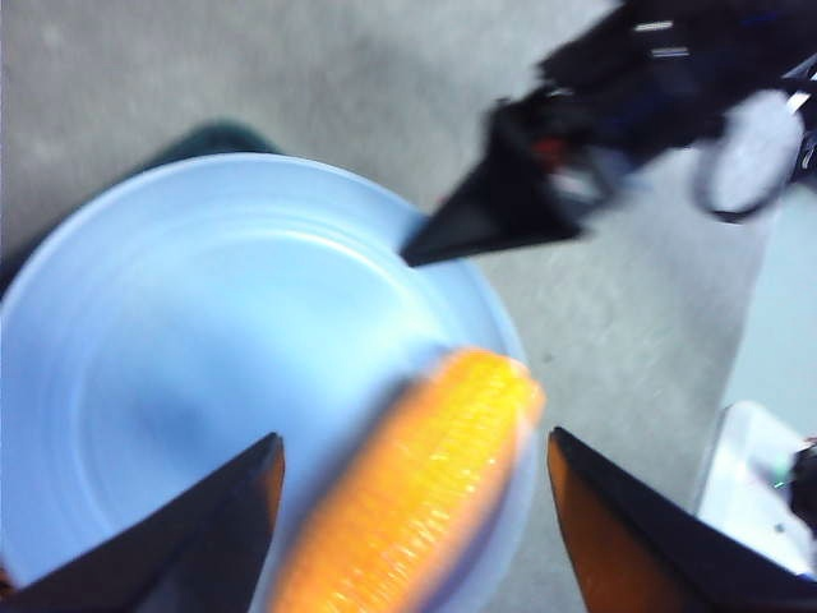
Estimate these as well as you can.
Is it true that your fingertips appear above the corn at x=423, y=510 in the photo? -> yes
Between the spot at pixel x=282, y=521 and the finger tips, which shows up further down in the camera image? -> the spot at pixel x=282, y=521
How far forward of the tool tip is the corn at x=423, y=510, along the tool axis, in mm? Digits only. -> 78
